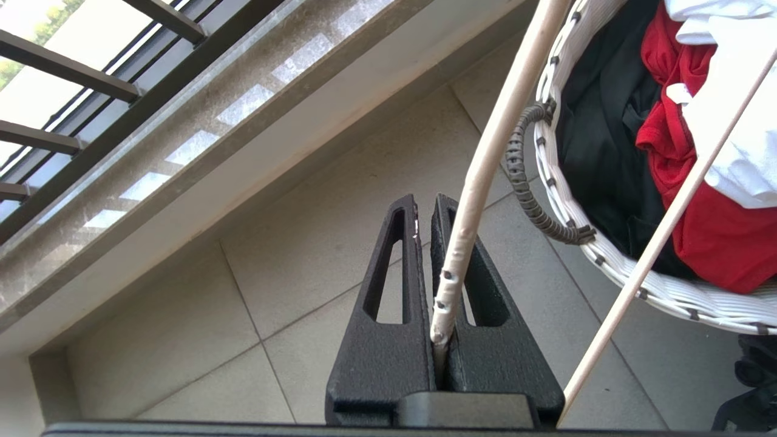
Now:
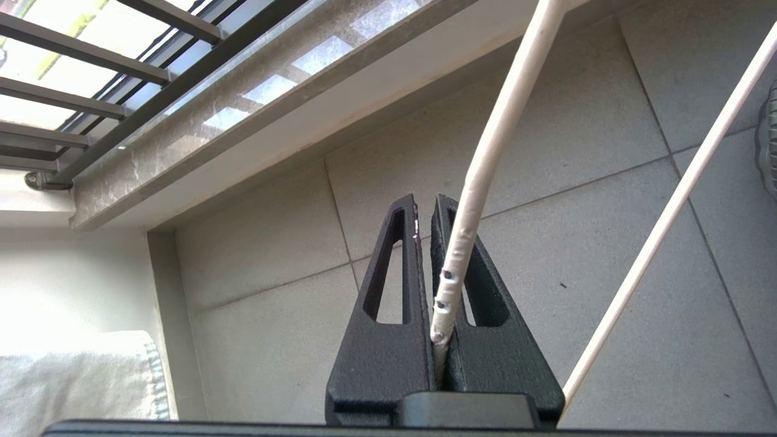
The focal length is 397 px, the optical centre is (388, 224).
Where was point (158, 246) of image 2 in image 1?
[44, 370]
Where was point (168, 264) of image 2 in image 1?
[59, 388]
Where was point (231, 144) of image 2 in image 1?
[110, 247]
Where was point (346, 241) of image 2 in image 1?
[254, 321]
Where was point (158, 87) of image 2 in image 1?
[16, 202]
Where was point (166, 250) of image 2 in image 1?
[55, 372]
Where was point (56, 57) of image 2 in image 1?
out of view
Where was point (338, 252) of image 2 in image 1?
[247, 334]
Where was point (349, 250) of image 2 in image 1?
[257, 329]
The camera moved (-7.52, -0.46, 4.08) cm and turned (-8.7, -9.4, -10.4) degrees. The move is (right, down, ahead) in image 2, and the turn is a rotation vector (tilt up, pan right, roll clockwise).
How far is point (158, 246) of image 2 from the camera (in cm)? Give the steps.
In image 1: (44, 370)
Lens distortion: small
With the camera's turn undone = (44, 370) rotated by (8.7, 9.4, 10.4) degrees = (140, 243)
Parallax in x = 140 - 158 = -18 px
Pixels from centre = 140 - 388 = -248 px
Depth = (focal length × move right - pixels from centre × move ahead) / parallax = (397 × (-7.52) - (-248) × 4.08) / (-18) = (-2985.44 - (-1011.84)) / (-18) = -1973.6 / (-18) = 109.6 cm
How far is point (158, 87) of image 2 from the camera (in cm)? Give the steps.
In image 1: (16, 202)
Lens distortion: small
With the camera's turn undone = (16, 202) rotated by (8.7, 9.4, 10.4) degrees = (128, 92)
Parallax in x = 128 - 158 = -30 px
Pixels from centre = 128 - 388 = -260 px
Depth = (focal length × move right - pixels from centre × move ahead) / parallax = (397 × (-7.52) - (-260) × 4.08) / (-30) = (-2985.44 - (-1060.8)) / (-30) = -1924.64 / (-30) = 64.2 cm
